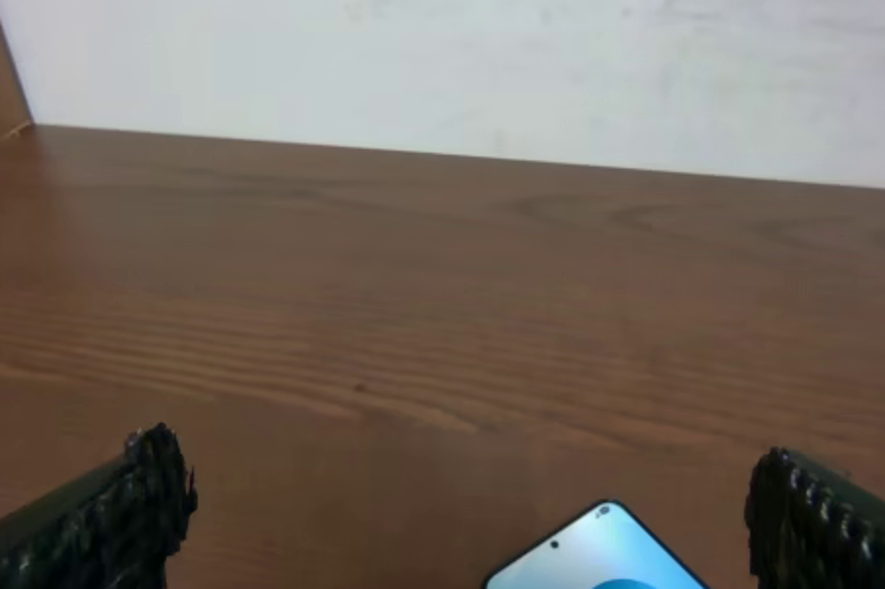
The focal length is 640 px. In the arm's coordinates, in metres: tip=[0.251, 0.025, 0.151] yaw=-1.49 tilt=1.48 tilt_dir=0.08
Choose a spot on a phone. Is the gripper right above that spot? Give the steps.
Phone: pixel (596, 568)
Spot straight below the gripper: below the image
Offset right in the image ≈ 0.055 m
Offset up in the image ≈ 0.087 m
Image right, in the arm's axes = (cos(yaw), sin(yaw)) = (cos(-1.49), sin(-1.49)) = (0.081, -0.997)
Image up, in the arm's axes = (-sin(yaw), cos(yaw)) = (0.997, 0.081)
Move = offset right × image right + offset up × image up = 0.055 × (0.081, -0.997) + 0.087 × (0.997, 0.081) = (0.091, -0.048) m
New position = tip + move = (0.251, 0.025) + (0.091, -0.048) = (0.342, -0.023) m
Distance to move = √(0.091² + (-0.048)²) = 0.103 m
Lined up (within 0.02 m)? 0.103 ≥ 0.02, so no
